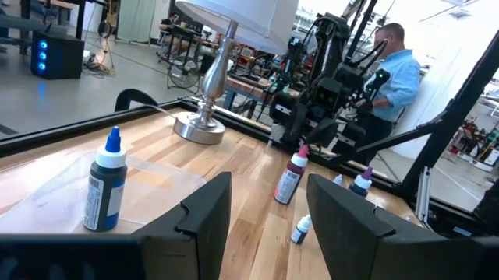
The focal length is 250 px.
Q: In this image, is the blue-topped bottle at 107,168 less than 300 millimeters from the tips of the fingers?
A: yes
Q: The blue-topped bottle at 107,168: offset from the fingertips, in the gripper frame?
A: 159 millimeters left, then 58 millimeters down, then 138 millimeters forward
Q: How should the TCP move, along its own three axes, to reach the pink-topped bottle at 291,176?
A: 64 millimeters right, then 162 millimeters down, then 321 millimeters forward
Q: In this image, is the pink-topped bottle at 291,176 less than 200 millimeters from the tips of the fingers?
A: no
